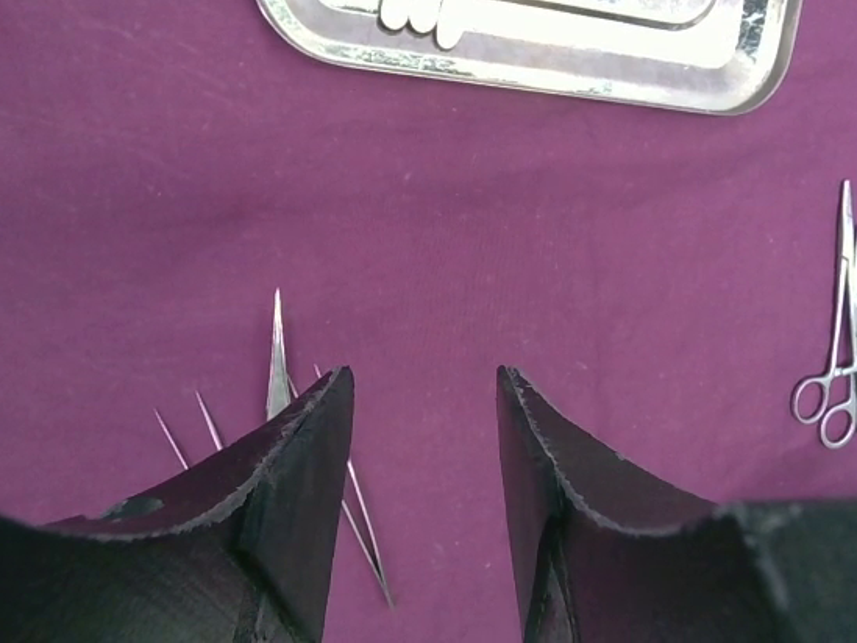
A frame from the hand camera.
Lining my fingers up with the maroon cloth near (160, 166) takes a sideways move of 10.5 cm left.
The blade near (278, 378) lies to the gripper's left.
Measured from the fingertips, the scissors near (849, 287) are 30.4 cm away.
